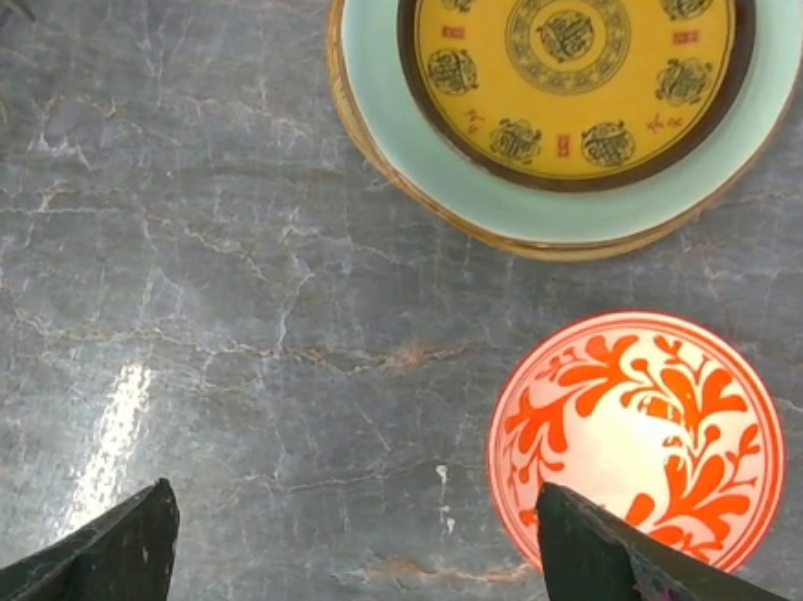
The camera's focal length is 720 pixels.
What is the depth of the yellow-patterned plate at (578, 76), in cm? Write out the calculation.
Real size ~ 14.4 cm
Edges: (406, 77), (743, 77)
Size in pixels = 743 - 406 = 337 px
Distance from the camera = focal length * real size / size in pixels = 720 * 14.4 / 337 = 30.8 cm
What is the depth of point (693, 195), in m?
0.302
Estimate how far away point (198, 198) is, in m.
0.352
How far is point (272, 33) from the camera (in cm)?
35.3
